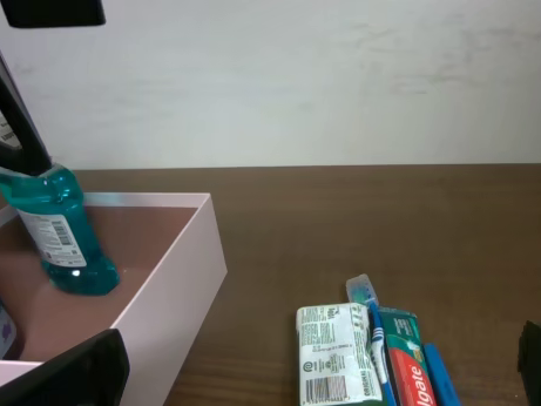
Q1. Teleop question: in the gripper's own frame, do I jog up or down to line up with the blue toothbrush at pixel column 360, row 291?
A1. down

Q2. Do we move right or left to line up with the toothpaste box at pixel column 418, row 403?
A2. right

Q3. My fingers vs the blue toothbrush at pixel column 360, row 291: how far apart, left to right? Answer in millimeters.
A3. right by 46 millimeters

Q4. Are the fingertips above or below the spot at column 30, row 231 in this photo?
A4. below

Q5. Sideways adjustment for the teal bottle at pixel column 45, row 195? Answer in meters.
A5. left by 0.222 meters

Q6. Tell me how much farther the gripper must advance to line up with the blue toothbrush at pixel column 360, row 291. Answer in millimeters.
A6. 211 millimeters

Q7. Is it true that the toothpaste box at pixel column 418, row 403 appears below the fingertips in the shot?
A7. yes

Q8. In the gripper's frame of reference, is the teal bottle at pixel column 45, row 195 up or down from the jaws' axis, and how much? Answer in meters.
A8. down by 0.049 meters

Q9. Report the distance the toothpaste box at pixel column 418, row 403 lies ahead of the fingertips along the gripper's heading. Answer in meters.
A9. 0.097 meters

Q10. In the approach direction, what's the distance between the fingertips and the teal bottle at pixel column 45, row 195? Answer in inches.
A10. 8.6 inches

